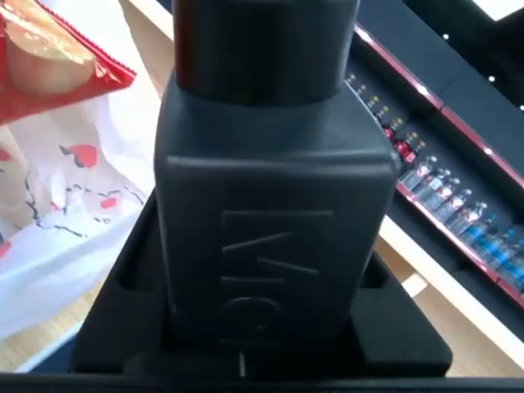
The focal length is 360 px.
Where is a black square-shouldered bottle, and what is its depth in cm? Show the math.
Pixel: (276, 162)
Endpoints: (155, 175), (396, 175)
Size in pixels = 396 − 155 = 241 px
True size ≈ 3.4 cm
Depth = focal length × true size / size in pixels = 360 × 3.4 / 241 = 5.1 cm
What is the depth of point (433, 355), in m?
0.07
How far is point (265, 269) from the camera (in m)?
0.06
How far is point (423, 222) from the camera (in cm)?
168.9
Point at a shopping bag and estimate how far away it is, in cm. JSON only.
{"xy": [0, 224], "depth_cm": 21.8}
